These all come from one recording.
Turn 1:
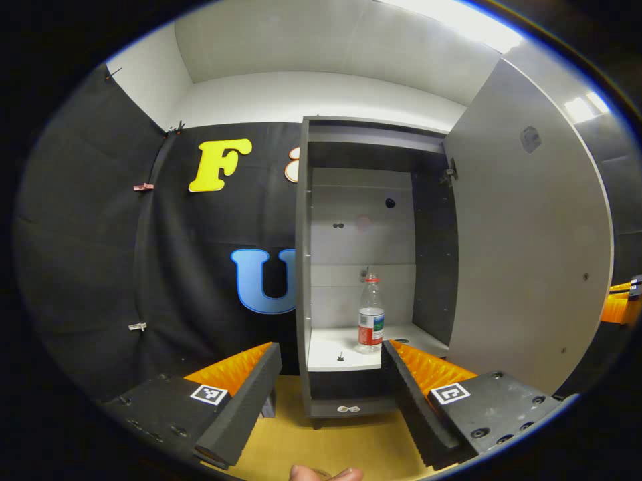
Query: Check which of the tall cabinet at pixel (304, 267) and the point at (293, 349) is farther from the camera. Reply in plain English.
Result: My answer is the point at (293, 349).
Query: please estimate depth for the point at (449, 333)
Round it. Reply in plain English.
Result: 17 inches.
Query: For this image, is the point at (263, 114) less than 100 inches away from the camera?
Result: Yep
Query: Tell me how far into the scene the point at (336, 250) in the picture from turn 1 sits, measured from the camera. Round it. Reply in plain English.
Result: The camera is 28 inches from the point at (336, 250) in the picture from turn 1.
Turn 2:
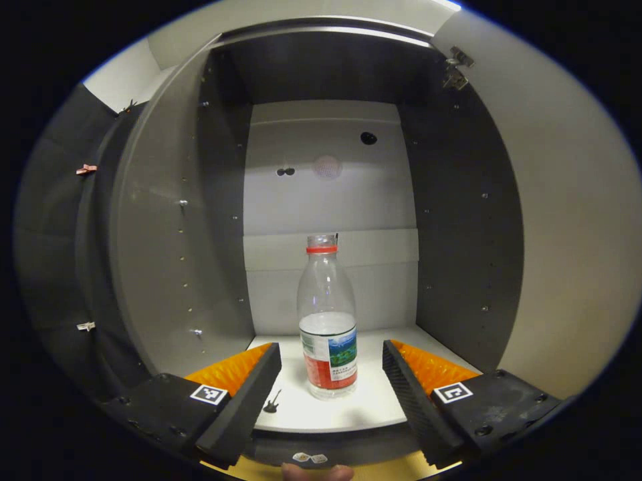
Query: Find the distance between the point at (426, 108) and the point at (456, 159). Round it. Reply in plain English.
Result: 6 inches or so.
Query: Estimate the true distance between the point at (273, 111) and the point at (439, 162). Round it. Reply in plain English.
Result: 16 inches or so.
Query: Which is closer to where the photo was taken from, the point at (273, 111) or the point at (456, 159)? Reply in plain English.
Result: Going with the point at (456, 159).
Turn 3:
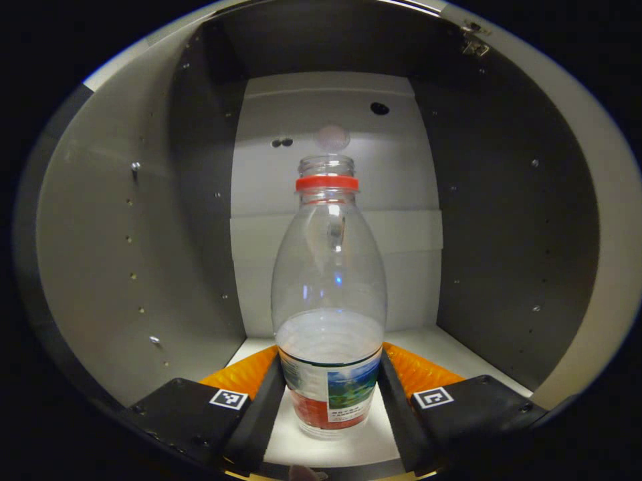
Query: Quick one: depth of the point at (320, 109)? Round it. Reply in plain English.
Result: The camera is 13 inches from the point at (320, 109).
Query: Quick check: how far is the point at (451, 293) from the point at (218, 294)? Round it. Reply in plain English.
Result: It's about 14 inches.
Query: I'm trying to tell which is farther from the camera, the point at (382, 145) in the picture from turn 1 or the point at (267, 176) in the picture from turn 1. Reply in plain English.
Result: The point at (267, 176) in the picture from turn 1, by depth.
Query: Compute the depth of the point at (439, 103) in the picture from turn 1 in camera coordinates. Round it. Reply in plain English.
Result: It's about 46 inches away.
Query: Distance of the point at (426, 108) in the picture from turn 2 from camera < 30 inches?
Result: Yep
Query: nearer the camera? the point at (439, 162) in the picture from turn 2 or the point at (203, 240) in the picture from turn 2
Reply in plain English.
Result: The nearer one is the point at (203, 240) in the picture from turn 2.
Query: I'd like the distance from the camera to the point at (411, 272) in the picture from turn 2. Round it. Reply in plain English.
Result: The depth is 16 inches.
